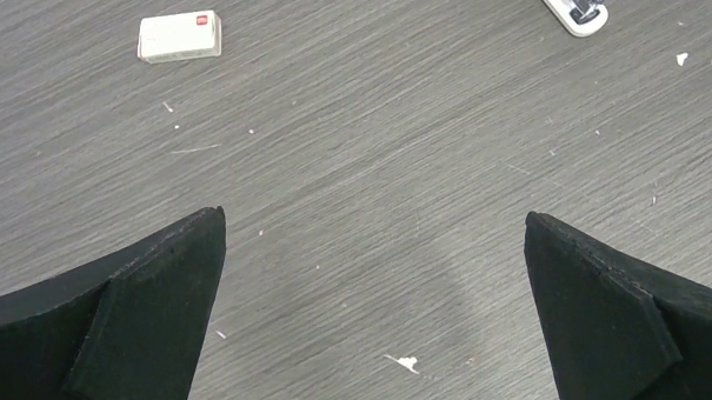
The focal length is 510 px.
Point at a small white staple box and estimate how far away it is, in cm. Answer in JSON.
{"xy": [179, 37], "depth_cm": 36.6}
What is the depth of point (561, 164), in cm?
34.1
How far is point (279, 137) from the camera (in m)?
0.359
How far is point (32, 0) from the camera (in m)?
0.402
